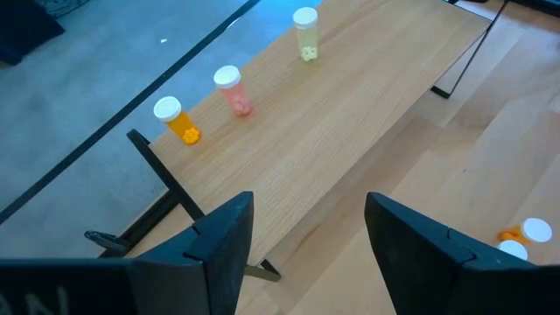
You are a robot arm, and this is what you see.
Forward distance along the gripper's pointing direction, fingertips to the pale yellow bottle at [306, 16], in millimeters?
247 mm

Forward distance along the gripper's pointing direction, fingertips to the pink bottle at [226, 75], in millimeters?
204 mm

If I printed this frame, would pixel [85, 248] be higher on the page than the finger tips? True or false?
false

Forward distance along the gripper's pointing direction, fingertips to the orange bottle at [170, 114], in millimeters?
184 mm

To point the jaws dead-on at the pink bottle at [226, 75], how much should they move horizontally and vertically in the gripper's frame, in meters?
0.068 m to the left, 0.038 m up

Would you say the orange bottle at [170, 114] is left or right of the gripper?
left

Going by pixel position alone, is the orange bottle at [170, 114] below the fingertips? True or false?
false

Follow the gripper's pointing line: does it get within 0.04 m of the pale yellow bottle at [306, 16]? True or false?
false

